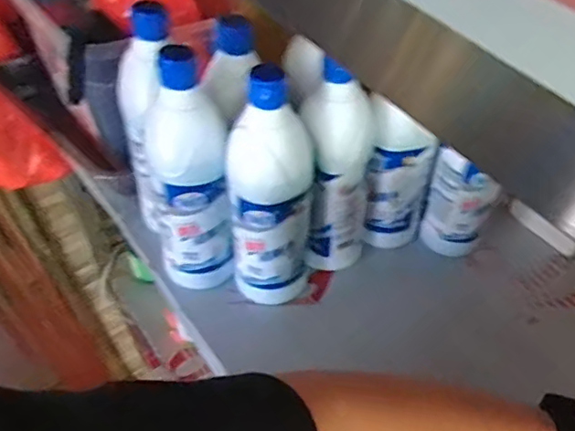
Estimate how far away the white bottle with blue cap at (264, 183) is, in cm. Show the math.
Edge pixels: (270, 64), (270, 304)
Real size ≈ 20.3 cm
Size in pixels = 304 - 64 = 240 px
Focal length ≈ 570 px
Depth = focal length × real size / size in pixels = 570 × 20.3 / 240 = 48.2 cm
